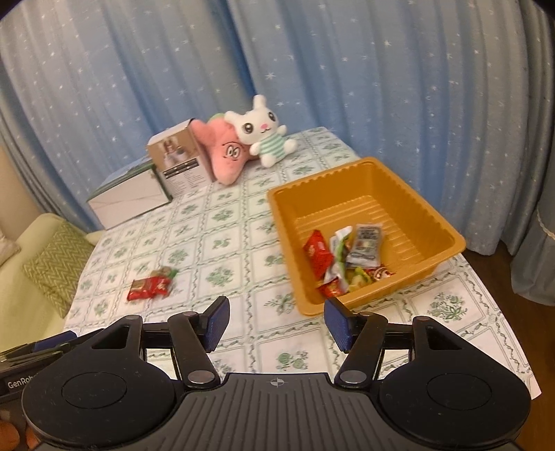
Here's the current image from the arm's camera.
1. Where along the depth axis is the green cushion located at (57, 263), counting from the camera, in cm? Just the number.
100.1
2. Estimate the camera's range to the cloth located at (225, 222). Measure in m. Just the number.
0.545
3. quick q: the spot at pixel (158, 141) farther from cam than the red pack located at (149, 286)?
Yes.
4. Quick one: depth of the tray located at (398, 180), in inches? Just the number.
14.8
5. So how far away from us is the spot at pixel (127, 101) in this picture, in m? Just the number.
0.818
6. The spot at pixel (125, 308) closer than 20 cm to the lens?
No.
